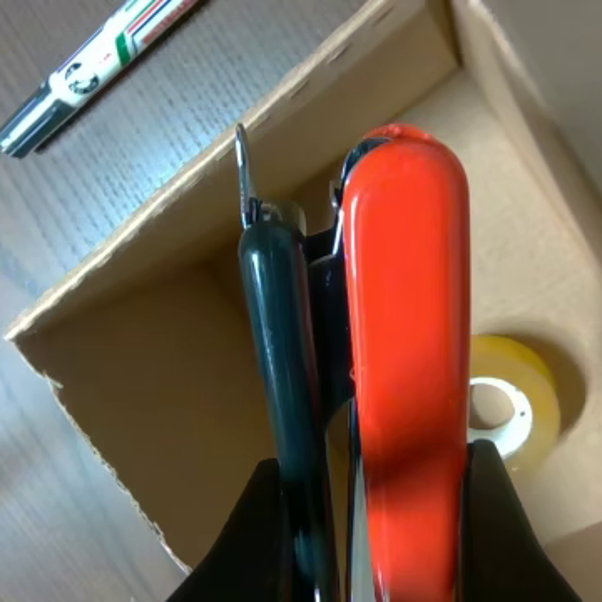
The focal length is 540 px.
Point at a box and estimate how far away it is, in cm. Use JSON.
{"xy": [134, 336], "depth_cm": 17.6}
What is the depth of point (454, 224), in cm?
6.4
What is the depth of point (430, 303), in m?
0.067
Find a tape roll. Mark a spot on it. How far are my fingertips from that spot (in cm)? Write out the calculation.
Where the fingertips would meet: at (365, 498), depth ≈ 9.5 cm
Tape roll: at (510, 368), depth ≈ 19.9 cm
Ahead = object depth - fingertip depth = 19.9 - 9.5 = 10.4 cm
Right of the fingertips ≈ 5.3 cm
Down from the fingertips ≈ -0.9 cm
Straight-line distance = √(ahead² + right² + down²) = √(10.4² + 5.3² + (-0.9)²) = 11.7 cm
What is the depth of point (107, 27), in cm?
21.1
